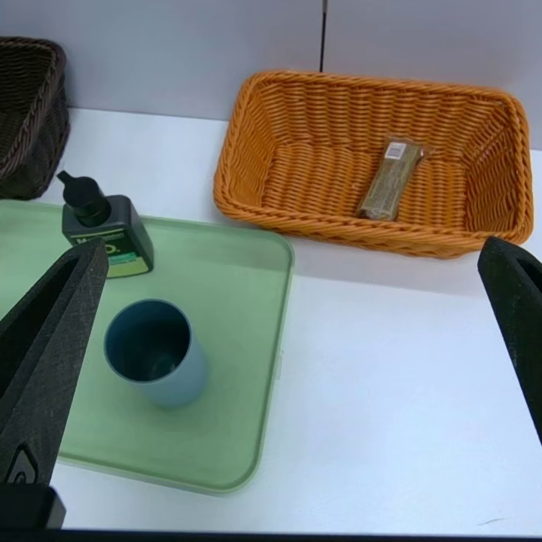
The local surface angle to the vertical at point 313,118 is 15 deg.
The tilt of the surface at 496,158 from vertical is 18 deg.
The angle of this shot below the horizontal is 62 deg.
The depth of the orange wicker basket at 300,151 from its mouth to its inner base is 0.080m.
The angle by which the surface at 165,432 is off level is 0 deg.
